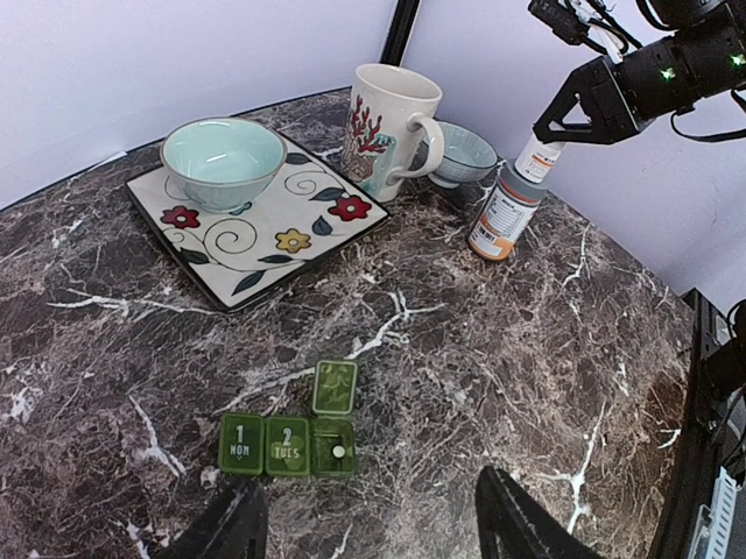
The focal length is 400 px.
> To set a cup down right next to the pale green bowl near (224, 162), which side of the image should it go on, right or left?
Left
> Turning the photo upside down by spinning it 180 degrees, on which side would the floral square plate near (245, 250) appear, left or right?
Right
